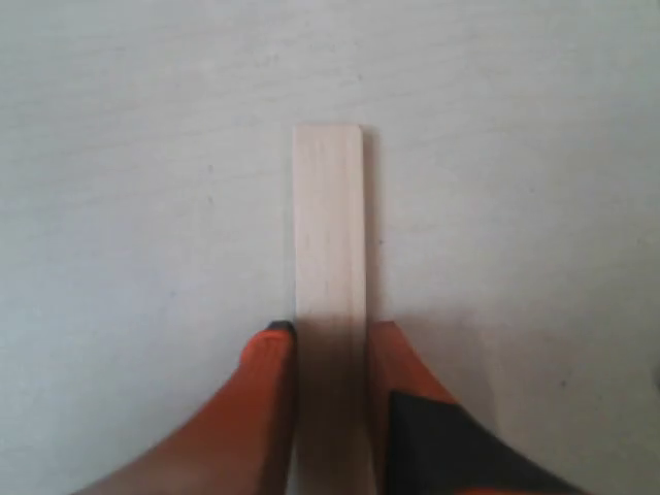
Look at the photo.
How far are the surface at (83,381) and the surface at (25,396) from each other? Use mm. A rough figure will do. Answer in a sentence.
They're about 13 mm apart.
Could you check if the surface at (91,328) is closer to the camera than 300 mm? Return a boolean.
True
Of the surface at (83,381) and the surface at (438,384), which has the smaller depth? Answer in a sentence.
I'd say the surface at (438,384).
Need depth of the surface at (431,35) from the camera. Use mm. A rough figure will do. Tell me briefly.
Roughly 137 mm from the viewpoint.
